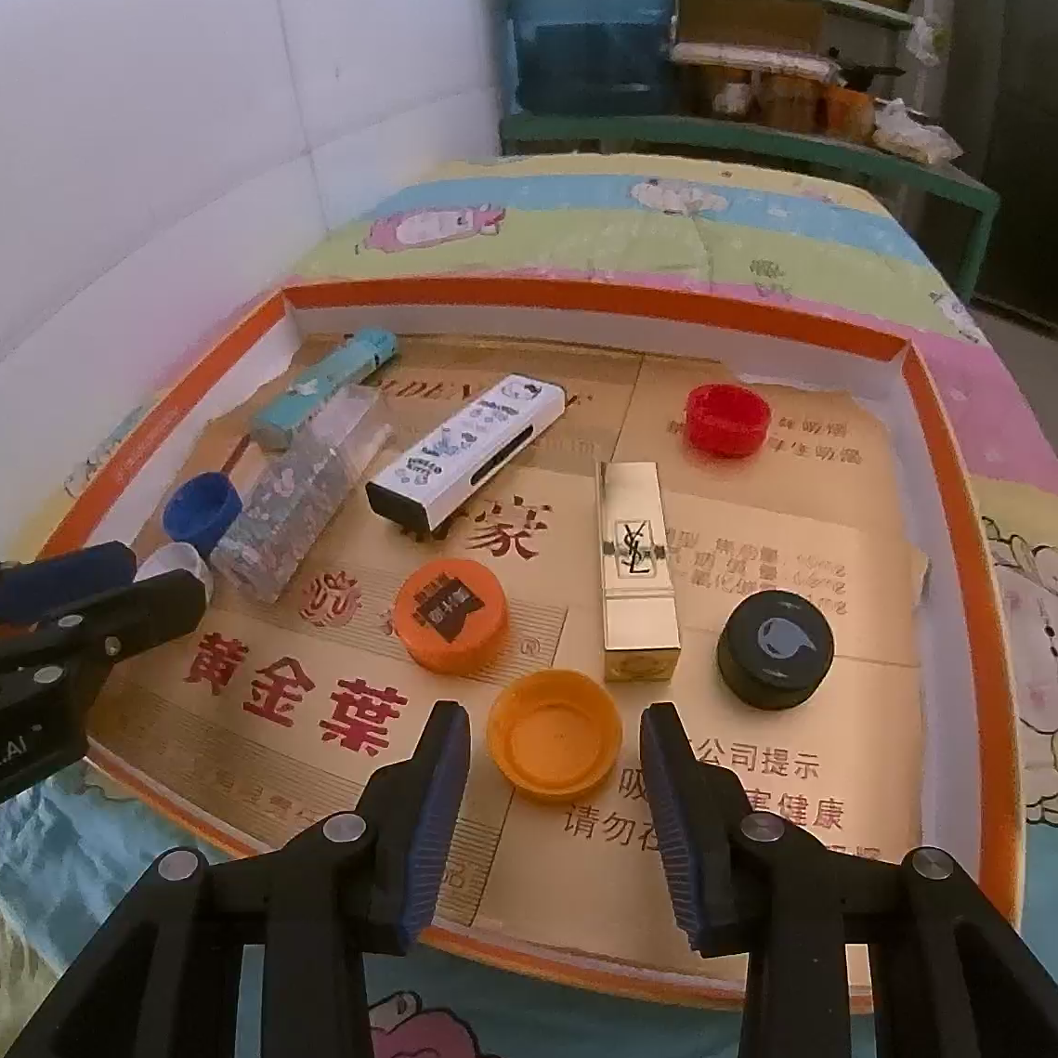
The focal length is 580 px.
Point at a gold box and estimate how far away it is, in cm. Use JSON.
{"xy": [636, 556], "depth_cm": 14.3}
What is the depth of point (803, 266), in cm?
30.7
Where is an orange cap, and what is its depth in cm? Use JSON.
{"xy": [554, 747], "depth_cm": 12.9}
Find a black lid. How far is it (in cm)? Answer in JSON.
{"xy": [776, 649], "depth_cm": 13.3}
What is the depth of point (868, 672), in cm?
14.0
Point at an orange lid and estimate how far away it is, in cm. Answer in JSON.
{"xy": [451, 614], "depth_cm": 14.3}
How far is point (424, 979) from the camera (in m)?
0.102
